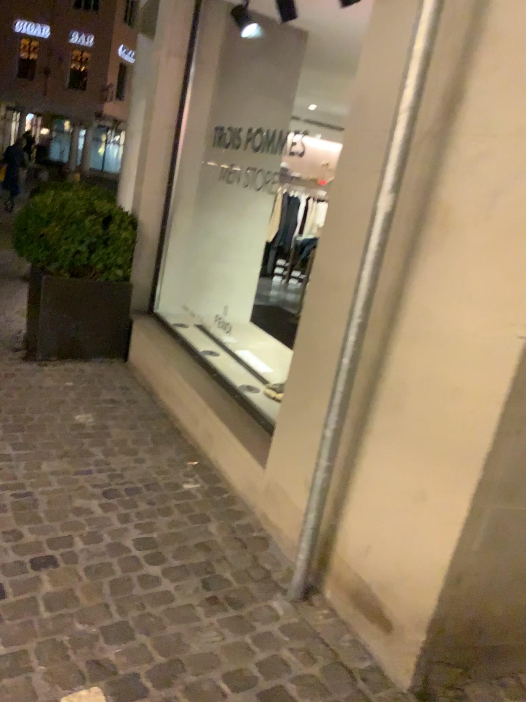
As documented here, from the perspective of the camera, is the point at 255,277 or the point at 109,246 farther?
the point at 255,277

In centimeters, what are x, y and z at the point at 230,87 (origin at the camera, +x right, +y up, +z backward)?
(-24, 188, -426)

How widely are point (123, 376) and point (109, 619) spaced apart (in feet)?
7.64

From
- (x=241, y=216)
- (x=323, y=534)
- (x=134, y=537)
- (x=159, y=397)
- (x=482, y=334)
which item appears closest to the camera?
(x=482, y=334)

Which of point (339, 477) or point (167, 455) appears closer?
point (339, 477)

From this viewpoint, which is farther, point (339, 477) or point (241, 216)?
point (241, 216)

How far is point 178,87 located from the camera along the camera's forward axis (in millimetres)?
4082

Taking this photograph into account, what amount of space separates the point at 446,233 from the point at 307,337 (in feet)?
2.35

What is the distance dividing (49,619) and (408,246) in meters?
1.56

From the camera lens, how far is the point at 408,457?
5.62ft

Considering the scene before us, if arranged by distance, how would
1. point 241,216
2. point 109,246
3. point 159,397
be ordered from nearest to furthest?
1. point 159,397
2. point 109,246
3. point 241,216

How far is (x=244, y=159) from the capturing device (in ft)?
14.7

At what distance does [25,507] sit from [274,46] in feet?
11.9

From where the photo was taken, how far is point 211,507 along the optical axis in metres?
2.50

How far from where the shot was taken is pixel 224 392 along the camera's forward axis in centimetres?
315

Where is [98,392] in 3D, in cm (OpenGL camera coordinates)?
(-101, -30, -356)

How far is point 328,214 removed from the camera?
6.93ft

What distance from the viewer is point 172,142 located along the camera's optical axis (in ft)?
13.8

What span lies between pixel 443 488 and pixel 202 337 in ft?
9.17

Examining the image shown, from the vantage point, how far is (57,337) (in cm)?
393

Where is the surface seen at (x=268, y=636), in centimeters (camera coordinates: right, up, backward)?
(2, -90, -178)

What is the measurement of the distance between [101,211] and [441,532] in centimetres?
321

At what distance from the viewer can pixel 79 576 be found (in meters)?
1.92
